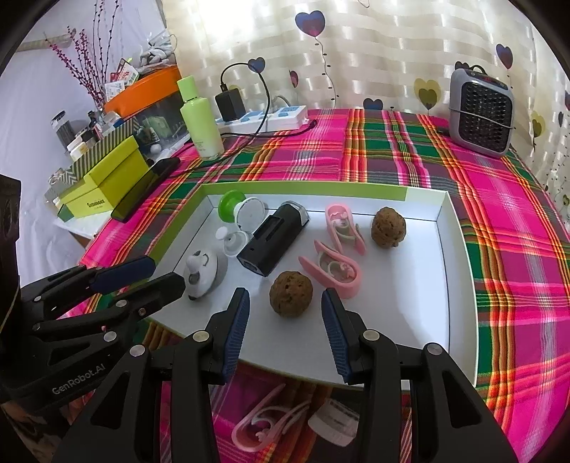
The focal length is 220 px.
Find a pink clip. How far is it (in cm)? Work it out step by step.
Location: (339, 272)
Opposite edges: (321, 284), (341, 254)
Span in pixels = sqrt((341 - 321)^2 + (284 - 254)^2) = 36 px
True span: about 2.4 cm
Distance from the camera = focal length * true span / span in pixels = 220 * 2.4 / 36 = 14.7 cm
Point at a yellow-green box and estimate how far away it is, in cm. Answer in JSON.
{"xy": [113, 176], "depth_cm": 33.1}
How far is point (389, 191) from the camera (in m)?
0.159
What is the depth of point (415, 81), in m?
0.316
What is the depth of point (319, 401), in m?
0.102
